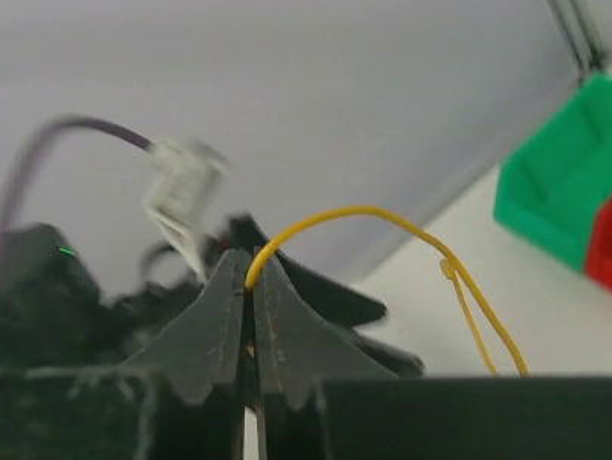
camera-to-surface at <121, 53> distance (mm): 586
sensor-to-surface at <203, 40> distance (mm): 611
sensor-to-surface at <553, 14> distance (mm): 766
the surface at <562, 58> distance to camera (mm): 806
